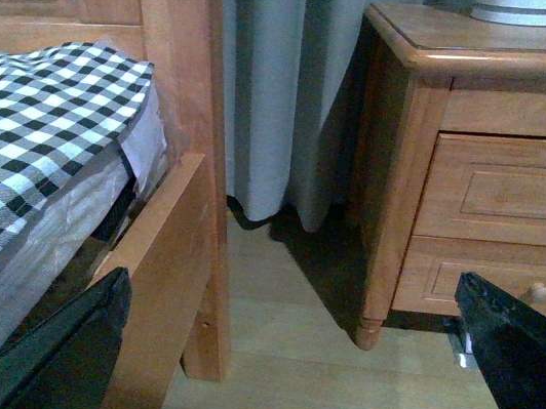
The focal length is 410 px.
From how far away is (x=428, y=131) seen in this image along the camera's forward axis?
1.500ft

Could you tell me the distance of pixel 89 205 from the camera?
255 millimetres

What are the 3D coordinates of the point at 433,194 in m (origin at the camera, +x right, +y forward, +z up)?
(0.194, 0.502, 0.013)

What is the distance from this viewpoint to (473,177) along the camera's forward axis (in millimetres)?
486

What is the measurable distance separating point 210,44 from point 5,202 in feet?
0.78

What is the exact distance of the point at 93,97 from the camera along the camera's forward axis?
291 millimetres

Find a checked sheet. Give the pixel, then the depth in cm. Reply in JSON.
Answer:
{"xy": [20, 144], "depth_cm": 22.2}

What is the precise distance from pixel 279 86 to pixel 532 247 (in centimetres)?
48.5

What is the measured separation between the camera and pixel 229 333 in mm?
640

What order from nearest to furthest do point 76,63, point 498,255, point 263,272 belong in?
point 76,63 < point 498,255 < point 263,272

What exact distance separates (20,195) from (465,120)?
42.9cm

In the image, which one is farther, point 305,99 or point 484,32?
point 305,99

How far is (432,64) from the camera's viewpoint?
0.41 m

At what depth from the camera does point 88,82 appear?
304 millimetres

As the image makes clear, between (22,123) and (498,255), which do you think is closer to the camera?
(22,123)

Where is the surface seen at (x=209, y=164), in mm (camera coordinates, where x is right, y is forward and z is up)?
(-65, 421, 41)

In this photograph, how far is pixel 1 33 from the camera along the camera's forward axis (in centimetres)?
37.6
